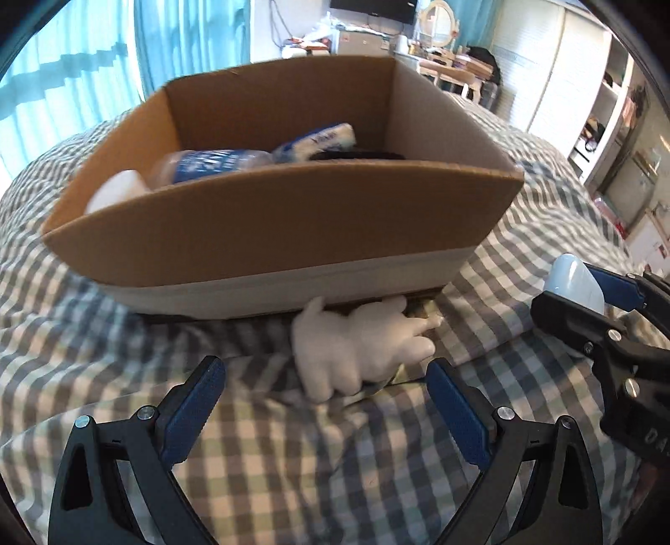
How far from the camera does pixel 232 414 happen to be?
0.114m

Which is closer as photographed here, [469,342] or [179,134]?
[469,342]

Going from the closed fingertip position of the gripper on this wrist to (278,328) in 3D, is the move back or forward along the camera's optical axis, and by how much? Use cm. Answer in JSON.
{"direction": "forward", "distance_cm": 2.5}

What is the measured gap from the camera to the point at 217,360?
4.00 inches

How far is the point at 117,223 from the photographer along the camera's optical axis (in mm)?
66

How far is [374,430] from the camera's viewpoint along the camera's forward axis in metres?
0.122

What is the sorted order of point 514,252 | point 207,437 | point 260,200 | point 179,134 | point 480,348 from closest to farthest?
point 260,200, point 207,437, point 480,348, point 514,252, point 179,134

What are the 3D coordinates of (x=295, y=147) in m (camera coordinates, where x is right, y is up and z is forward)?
(-0.021, 0.100, 0.163)

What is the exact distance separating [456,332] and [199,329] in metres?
0.161

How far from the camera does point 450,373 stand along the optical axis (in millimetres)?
93

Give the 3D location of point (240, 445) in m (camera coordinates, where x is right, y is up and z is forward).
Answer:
(-0.042, -0.077, 0.105)

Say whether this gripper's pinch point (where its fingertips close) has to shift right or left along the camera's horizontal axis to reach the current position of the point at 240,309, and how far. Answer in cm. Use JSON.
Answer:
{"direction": "left", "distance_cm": 4.3}

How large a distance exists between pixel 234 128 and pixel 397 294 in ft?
0.695

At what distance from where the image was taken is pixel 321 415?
0.397 ft

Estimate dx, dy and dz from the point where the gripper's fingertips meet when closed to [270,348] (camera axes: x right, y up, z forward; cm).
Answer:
(-3.2, -0.1, 1.9)

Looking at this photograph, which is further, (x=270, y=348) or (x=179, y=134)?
(x=179, y=134)

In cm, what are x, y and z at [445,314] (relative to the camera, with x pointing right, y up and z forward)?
(7.9, -1.8, 15.6)

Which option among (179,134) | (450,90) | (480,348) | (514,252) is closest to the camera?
(480,348)

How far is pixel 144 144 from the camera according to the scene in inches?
5.32

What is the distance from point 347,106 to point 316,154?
8.9cm

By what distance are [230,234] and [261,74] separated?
7.39 inches

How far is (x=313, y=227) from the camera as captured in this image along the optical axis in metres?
0.084

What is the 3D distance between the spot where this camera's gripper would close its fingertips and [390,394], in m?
0.044

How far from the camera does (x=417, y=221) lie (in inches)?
3.47

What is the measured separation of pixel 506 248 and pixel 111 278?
0.840 feet

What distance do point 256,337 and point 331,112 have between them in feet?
0.690

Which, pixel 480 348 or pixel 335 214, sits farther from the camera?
pixel 480 348
